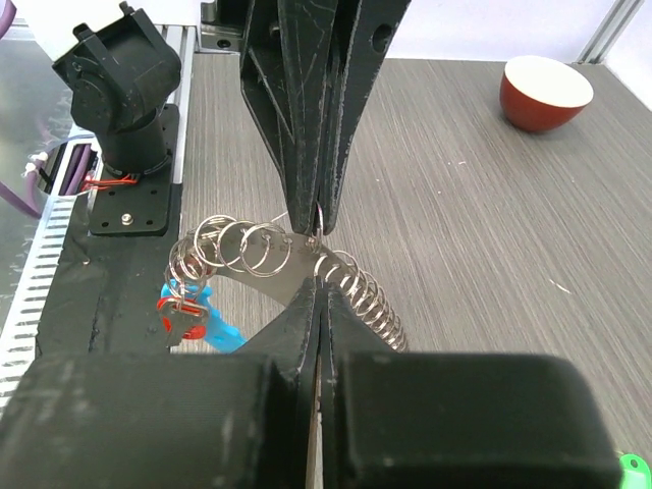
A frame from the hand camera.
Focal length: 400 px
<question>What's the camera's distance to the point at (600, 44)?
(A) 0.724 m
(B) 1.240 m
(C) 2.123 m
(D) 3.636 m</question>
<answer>(A) 0.724 m</answer>
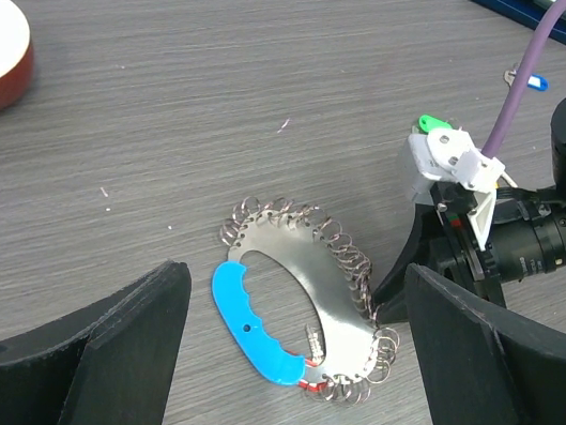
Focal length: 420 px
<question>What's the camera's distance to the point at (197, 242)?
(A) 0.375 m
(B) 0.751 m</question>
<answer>(A) 0.375 m</answer>
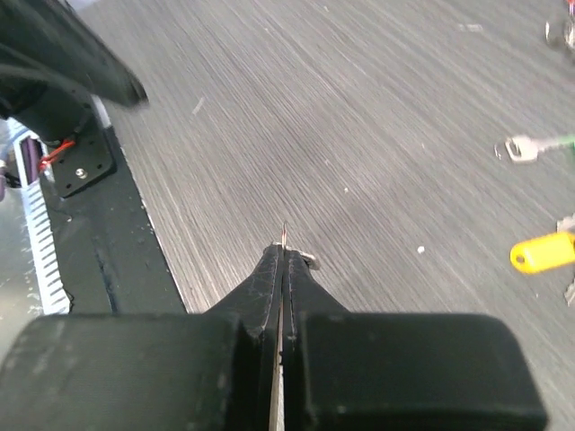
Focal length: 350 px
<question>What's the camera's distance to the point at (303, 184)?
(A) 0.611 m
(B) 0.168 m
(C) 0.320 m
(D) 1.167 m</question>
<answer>(C) 0.320 m</answer>
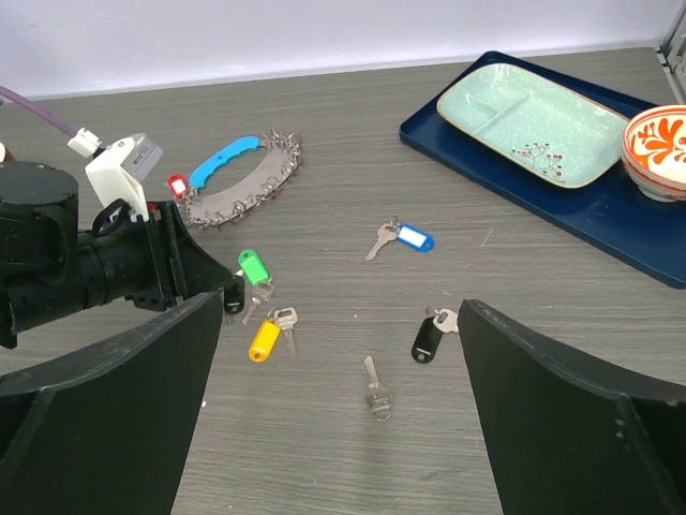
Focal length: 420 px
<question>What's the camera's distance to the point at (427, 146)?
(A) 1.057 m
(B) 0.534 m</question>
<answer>(B) 0.534 m</answer>
